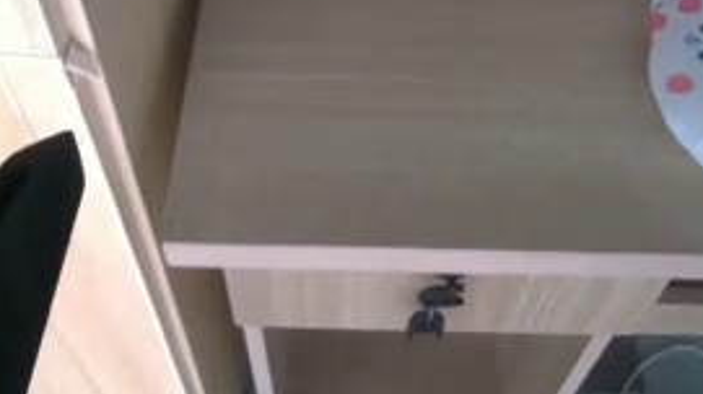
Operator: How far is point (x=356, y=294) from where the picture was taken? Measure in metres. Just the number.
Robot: 0.544
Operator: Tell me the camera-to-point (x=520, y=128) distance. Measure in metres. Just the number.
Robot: 0.529
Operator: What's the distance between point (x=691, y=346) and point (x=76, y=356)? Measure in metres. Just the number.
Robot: 0.855
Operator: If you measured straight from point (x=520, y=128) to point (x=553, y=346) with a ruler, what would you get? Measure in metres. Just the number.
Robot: 0.313
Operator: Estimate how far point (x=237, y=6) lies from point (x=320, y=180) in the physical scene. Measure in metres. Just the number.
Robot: 0.153
